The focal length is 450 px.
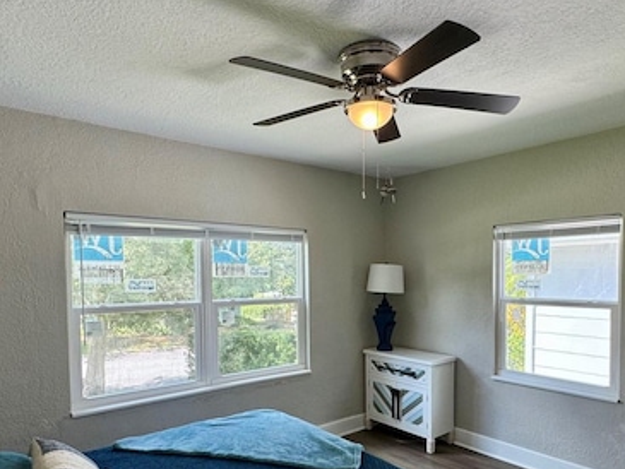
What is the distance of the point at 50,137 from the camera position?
279 cm

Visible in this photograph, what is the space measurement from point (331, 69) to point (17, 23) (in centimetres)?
123

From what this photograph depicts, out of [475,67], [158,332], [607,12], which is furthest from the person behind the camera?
[158,332]

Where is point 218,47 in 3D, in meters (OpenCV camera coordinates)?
(-0.38, -0.75, 1.99)

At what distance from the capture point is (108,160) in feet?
9.78

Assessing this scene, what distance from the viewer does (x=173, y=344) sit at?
3.20 m

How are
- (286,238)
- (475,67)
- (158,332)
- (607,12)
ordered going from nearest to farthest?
1. (607,12)
2. (475,67)
3. (158,332)
4. (286,238)

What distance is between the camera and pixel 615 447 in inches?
107

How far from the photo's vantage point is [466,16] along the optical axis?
5.74ft

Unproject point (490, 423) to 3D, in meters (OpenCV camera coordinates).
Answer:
(1.45, 1.55, 3.42)

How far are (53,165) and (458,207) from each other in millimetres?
2976

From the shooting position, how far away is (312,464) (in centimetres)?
188

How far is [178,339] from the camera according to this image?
3229 millimetres

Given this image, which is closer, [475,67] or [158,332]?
[475,67]

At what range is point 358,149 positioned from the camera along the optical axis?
347 cm

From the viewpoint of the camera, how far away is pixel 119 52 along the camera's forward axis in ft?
6.70

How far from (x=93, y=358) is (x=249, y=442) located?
1.35m

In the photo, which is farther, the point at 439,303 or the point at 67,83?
the point at 439,303

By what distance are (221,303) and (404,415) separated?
185cm

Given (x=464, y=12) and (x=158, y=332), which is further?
(x=158, y=332)

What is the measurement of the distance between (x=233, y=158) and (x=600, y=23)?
2.45 meters

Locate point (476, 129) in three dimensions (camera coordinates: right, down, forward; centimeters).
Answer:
(107, -66, 300)

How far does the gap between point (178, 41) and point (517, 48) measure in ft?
4.59
